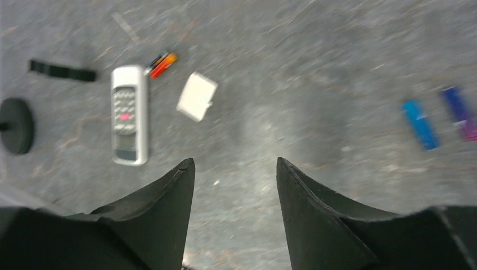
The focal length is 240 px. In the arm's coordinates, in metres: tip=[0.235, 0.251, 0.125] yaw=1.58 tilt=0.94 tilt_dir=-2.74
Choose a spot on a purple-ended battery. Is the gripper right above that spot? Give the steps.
Purple-ended battery: at (464, 123)
Where the gripper would land: (288, 148)
Gap right in the image ≈ 0.139 m
Gap up in the image ≈ 0.024 m
Image right, in the arm's axes = (cos(yaw), sin(yaw)) = (cos(1.58), sin(1.58)) = (-0.009, 1.000)
Image up, in the arm's axes = (-sin(yaw), cos(yaw)) = (-1.000, -0.009)
Move = gap right * image right + gap up * image up = 0.139 * (-0.009, 1.000) + 0.024 * (-1.000, -0.009) = (-0.025, 0.139) m
Target = tip + move = (0.235, 0.251) + (-0.025, 0.139) = (0.210, 0.390) m
Length of the move = sqrt((-0.025)^2 + 0.139^2) = 0.141 m
Lined up (within 0.02 m)? 0.141 >= 0.02, so no
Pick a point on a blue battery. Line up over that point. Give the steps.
Blue battery: at (416, 116)
Where the gripper would land: (288, 148)
Gap right in the image ≈ 0.108 m
Gap up in the image ≈ 0.029 m
Image right, in the arm's axes = (cos(yaw), sin(yaw)) = (cos(1.58), sin(1.58)) = (-0.009, 1.000)
Image up, in the arm's axes = (-sin(yaw), cos(yaw)) = (-1.000, -0.009)
Move = gap right * image right + gap up * image up = 0.108 * (-0.009, 1.000) + 0.029 * (-1.000, -0.009) = (-0.030, 0.108) m
Target = tip + move = (0.235, 0.251) + (-0.030, 0.108) = (0.205, 0.359) m
Length of the move = sqrt((-0.030)^2 + 0.108^2) = 0.112 m
Lined up before the move (within 0.02 m)? 0.112 >= 0.02, so no
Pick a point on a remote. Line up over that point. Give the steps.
Remote: at (130, 95)
Where the gripper would land: (288, 148)
Gap right in the image ≈ -0.205 m
Gap up in the image ≈ 0.065 m
Image right, in the arm's axes = (cos(yaw), sin(yaw)) = (cos(1.58), sin(1.58)) = (-0.009, 1.000)
Image up, in the arm's axes = (-sin(yaw), cos(yaw)) = (-1.000, -0.009)
Move = gap right * image right + gap up * image up = -0.205 * (-0.009, 1.000) + 0.065 * (-1.000, -0.009) = (-0.063, -0.206) m
Target = tip + move = (0.235, 0.251) + (-0.063, -0.206) = (0.172, 0.045) m
Length of the move = sqrt((-0.063)^2 + (-0.206)^2) = 0.215 m
Lined up before the move (within 0.02 m)? 0.215 >= 0.02, so no
